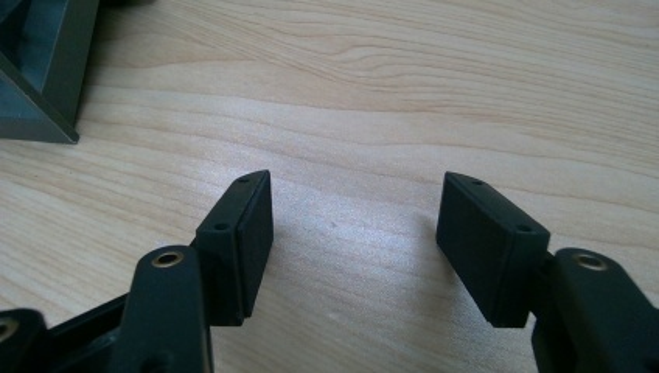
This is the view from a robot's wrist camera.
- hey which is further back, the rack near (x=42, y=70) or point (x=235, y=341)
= rack near (x=42, y=70)
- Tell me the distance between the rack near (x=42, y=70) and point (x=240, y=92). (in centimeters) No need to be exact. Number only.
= 6
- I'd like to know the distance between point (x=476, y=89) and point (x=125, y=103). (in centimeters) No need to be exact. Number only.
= 14
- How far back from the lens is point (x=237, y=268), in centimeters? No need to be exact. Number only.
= 7
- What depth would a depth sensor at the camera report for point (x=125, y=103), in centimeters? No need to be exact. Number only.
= 13
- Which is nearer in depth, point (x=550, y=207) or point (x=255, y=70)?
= point (x=550, y=207)
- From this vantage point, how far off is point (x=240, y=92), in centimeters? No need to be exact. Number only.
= 14
